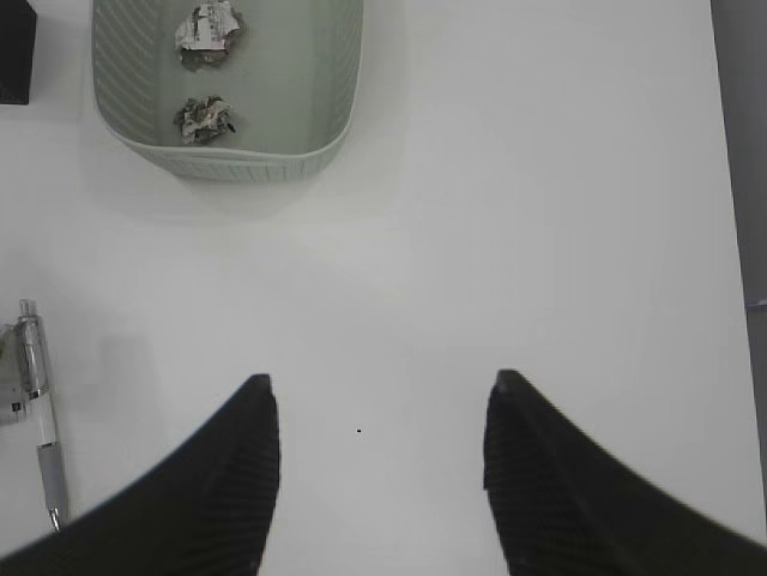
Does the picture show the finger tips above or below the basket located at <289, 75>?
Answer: Below
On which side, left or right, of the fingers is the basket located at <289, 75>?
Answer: Left
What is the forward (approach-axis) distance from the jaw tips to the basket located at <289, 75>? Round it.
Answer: 37 centimeters
